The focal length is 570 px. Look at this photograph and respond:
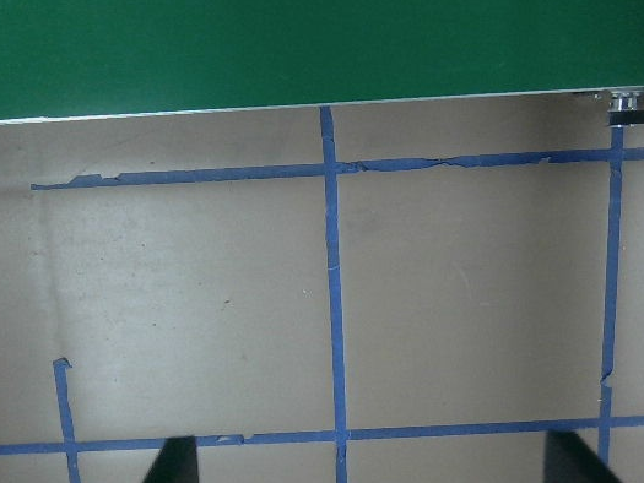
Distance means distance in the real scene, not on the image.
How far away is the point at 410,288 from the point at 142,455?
0.946 ft

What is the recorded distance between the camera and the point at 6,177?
0.479m

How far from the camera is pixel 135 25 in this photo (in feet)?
1.253

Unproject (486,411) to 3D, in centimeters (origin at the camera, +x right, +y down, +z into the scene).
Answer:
(14.9, 15.4, 51.2)

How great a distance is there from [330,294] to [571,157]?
0.766 feet

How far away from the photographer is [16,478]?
0.527m

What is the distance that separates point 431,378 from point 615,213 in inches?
8.36

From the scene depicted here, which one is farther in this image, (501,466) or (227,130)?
(501,466)

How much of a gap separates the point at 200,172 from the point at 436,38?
21.7 cm

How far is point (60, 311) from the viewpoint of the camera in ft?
1.638

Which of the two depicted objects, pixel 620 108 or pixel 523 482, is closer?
pixel 620 108

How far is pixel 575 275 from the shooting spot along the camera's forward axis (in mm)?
490

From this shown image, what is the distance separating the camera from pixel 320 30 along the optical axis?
0.382 metres

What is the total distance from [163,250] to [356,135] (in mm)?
191

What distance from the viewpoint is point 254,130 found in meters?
0.471

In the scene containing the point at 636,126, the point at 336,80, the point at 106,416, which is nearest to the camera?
the point at 336,80

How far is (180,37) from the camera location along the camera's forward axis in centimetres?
38.3

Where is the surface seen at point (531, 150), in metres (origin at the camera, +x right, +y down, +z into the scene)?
(0.175, -0.076, 0.472)

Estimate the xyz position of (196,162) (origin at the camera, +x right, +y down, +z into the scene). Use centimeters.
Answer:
(-10.5, -6.6, 47.6)

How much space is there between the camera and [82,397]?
513 mm

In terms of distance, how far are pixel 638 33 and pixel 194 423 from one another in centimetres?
47.2

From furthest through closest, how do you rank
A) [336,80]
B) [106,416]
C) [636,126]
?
[106,416] > [636,126] > [336,80]
